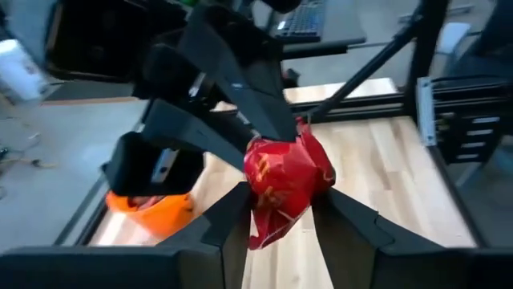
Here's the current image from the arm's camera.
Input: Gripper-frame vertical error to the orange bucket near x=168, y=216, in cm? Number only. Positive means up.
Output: -23.0
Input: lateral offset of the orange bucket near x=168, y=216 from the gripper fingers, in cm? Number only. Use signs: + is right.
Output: -17.9
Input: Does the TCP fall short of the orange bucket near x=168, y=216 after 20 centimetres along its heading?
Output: Yes.
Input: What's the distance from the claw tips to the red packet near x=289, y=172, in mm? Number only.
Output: 20
